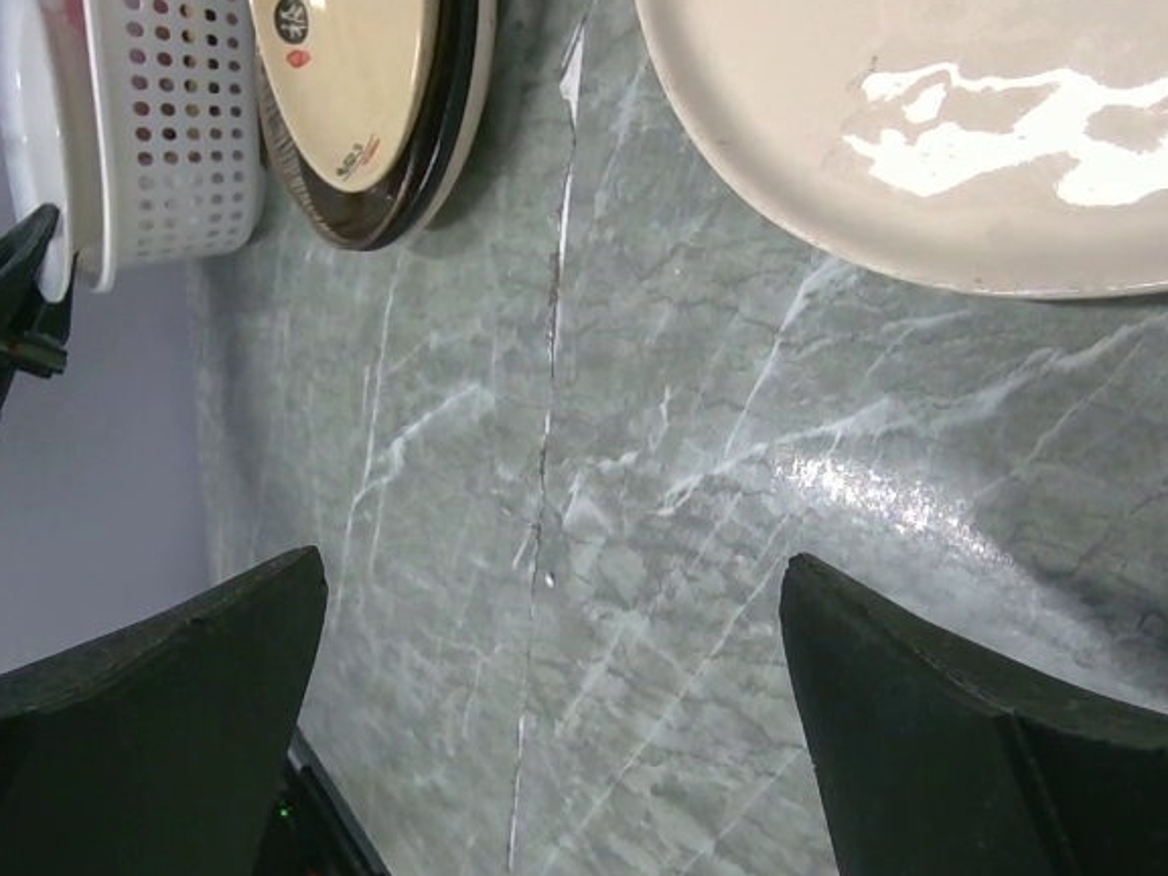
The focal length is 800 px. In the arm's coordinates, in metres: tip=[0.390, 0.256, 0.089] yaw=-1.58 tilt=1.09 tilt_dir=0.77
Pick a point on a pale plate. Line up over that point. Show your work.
Pale plate: at (1002, 140)
Where the gripper would land: (800, 513)
Error right in the picture ≈ 0.046 m
Error up in the picture ≈ 0.076 m
Picture right, in the arm's axes = (cos(yaw), sin(yaw)) = (cos(-1.58), sin(-1.58)) = (-0.009, -1.000)
Picture up, in the arm's axes = (-sin(yaw), cos(yaw)) = (1.000, -0.009)
Move = error right * picture right + error up * picture up = 0.046 * (-0.009, -1.000) + 0.076 * (1.000, -0.009) = (0.076, -0.047) m
Target = tip + move = (0.390, 0.256) + (0.076, -0.047) = (0.466, 0.209) m
Length of the move = sqrt(0.076^2 + (-0.047)^2) = 0.089 m
Lined up to begin with (within 0.02 m)? 0.089 >= 0.02, so no
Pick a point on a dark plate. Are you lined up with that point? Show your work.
Dark plate: at (359, 222)
Where the gripper would land: (800, 513)
Error right in the picture ≈ -0.172 m
Error up in the picture ≈ 0.081 m
Picture right, in the arm's axes = (cos(yaw), sin(yaw)) = (cos(-1.58), sin(-1.58)) = (-0.009, -1.000)
Picture up, in the arm's axes = (-sin(yaw), cos(yaw)) = (1.000, -0.009)
Move = error right * picture right + error up * picture up = -0.172 * (-0.009, -1.000) + 0.081 * (1.000, -0.009) = (0.083, 0.171) m
Target = tip + move = (0.390, 0.256) + (0.083, 0.171) = (0.473, 0.427) m
Length of the move = sqrt(0.083^2 + 0.171^2) = 0.190 m
Lined up (within 0.02 m)? 0.190 >= 0.02, so no
